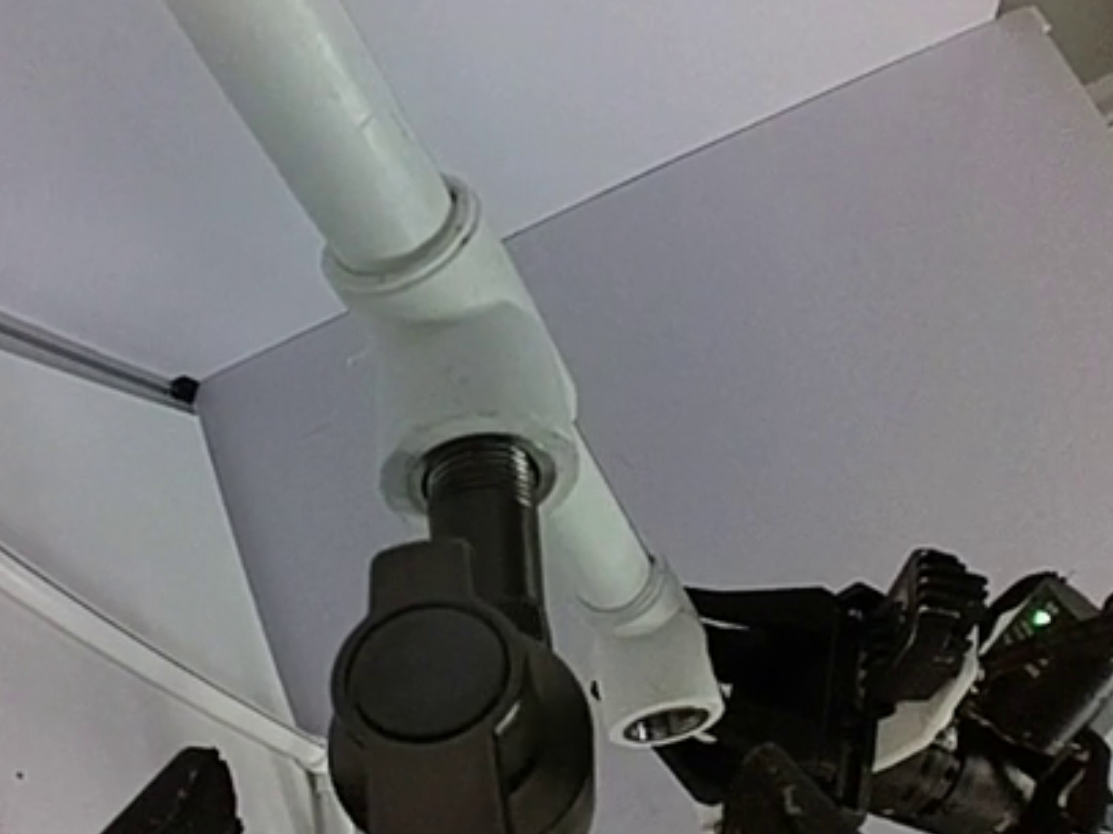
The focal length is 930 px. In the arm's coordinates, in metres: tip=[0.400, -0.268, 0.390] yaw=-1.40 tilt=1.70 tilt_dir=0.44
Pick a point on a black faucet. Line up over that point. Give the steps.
Black faucet: pixel (460, 698)
Spot straight below the gripper: (493, 784)
Offset right in the picture: about -0.018 m
Offset up in the picture: about -0.011 m (measured in the arm's xy plane; from this camera angle, the point appears above the landing spot)
Picture right, in the arm's axes = (cos(yaw), sin(yaw)) = (cos(-1.40), sin(-1.40)) = (0.170, -0.985)
Picture up, in the arm's axes = (-sin(yaw), cos(yaw)) = (0.985, 0.170)
Move = offset right * picture right + offset up * picture up = -0.018 * (0.170, -0.985) + (-0.011) * (0.985, 0.170) = (-0.014, 0.016) m
Target = tip + move = (0.400, -0.268) + (-0.014, 0.016) = (0.386, -0.252) m
Distance to move = sqrt((-0.014)^2 + 0.016^2) = 0.021 m
Lined up to begin with (within 0.02 m)? 0.021 >= 0.02, so no
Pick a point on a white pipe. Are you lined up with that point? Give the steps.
White pipe: pixel (283, 31)
Spot straight below the gripper: (493, 784)
Offset right in the picture: about -0.094 m
Offset up in the picture: about 0.059 m
Picture right, in the arm's axes = (cos(yaw), sin(yaw)) = (cos(-1.40), sin(-1.40)) = (0.170, -0.985)
Picture up, in the arm's axes = (-sin(yaw), cos(yaw)) = (0.985, 0.170)
Move = offset right * picture right + offset up * picture up = -0.094 * (0.170, -0.985) + 0.059 * (0.985, 0.170) = (0.042, 0.103) m
Target = tip + move = (0.400, -0.268) + (0.042, 0.103) = (0.442, -0.165) m
Distance to move = sqrt(0.042^2 + 0.103^2) = 0.111 m
Lined up (within 0.02 m)? 0.111 >= 0.02, so no
